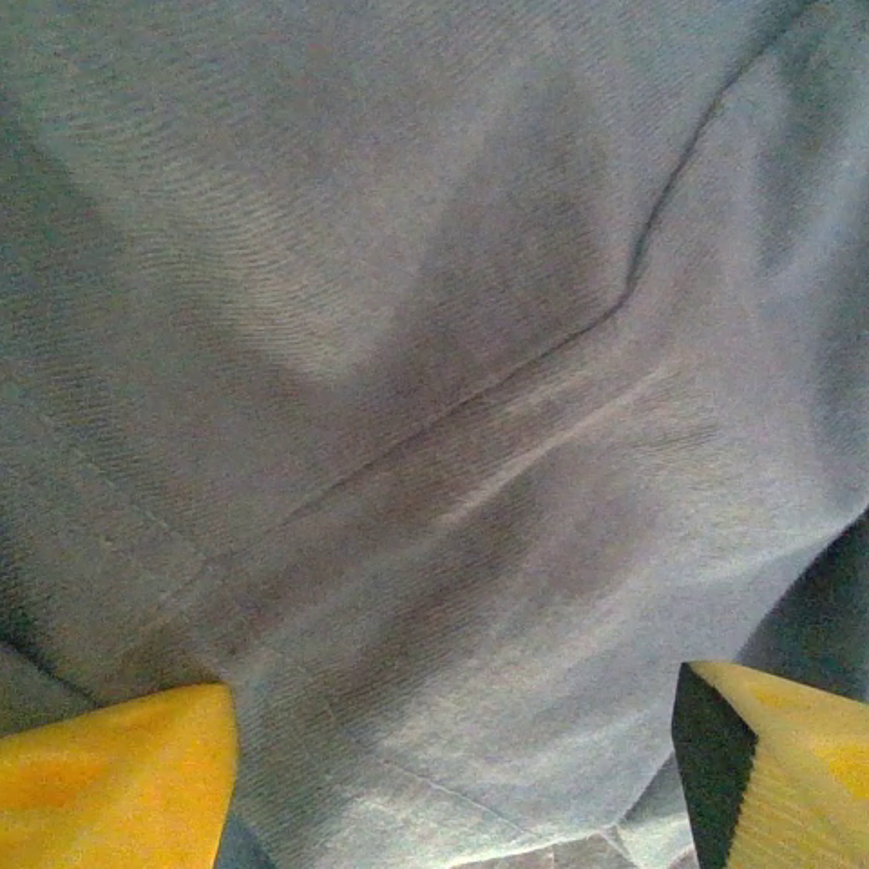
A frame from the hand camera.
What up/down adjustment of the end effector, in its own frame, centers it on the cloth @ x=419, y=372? Up by 4.1 cm
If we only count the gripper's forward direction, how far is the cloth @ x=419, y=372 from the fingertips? 1.2 cm
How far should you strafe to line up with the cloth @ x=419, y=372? Left by 0.4 cm
